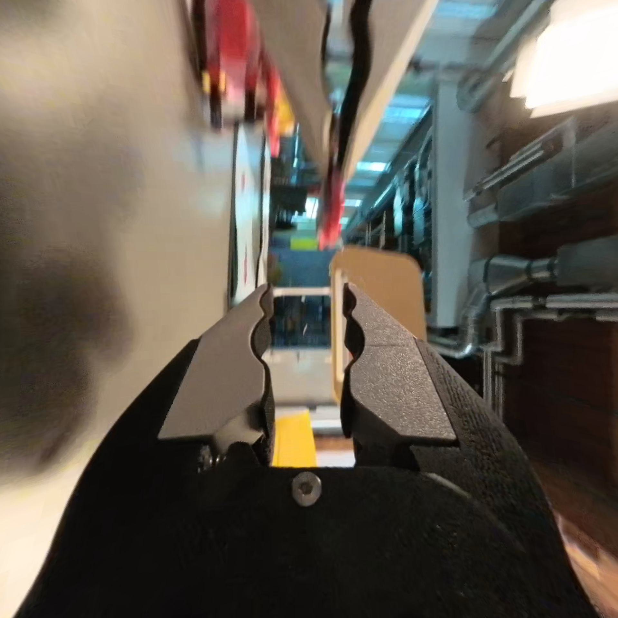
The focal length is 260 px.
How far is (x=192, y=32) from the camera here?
0.147 metres

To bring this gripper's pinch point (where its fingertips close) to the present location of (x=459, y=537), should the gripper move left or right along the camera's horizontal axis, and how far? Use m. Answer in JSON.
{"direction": "right", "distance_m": 0.026}

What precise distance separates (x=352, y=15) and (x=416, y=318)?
21.90 inches

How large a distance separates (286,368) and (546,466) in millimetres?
3172

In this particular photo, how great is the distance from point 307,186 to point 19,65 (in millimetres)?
5373

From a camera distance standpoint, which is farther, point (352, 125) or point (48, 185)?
point (352, 125)

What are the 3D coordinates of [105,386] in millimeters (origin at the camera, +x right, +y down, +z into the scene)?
(-66, 25, 83)

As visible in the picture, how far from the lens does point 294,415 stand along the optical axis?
1.573 ft

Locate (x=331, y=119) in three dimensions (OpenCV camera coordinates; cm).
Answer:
(0.8, -6.5, 8.9)

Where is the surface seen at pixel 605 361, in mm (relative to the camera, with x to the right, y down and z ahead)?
(2294, 404, 2003)

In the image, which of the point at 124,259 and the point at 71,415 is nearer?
the point at 71,415

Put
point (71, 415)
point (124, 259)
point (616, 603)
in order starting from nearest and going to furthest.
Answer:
point (71, 415) < point (124, 259) < point (616, 603)

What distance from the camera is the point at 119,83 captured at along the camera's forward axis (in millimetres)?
87

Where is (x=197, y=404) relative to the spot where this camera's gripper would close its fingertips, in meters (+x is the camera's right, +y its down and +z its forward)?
(-0.030, 0.040, -0.082)

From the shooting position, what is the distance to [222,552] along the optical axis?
43 mm

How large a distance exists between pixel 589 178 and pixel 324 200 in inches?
104.26

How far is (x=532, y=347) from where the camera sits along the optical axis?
8.503ft

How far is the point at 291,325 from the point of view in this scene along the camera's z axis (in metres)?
4.780

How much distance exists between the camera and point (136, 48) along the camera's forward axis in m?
0.096

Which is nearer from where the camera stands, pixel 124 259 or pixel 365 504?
pixel 365 504

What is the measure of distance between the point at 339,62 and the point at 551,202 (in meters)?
3.237

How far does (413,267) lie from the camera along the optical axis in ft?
1.972

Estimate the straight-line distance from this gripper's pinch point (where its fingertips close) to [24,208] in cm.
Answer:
11.5

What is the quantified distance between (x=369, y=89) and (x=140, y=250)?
0.099 metres

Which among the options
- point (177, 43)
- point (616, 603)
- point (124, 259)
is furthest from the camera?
point (616, 603)

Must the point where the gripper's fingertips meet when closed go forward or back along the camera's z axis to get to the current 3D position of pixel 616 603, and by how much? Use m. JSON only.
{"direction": "forward", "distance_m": 1.469}

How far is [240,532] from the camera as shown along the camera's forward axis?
0.045 m
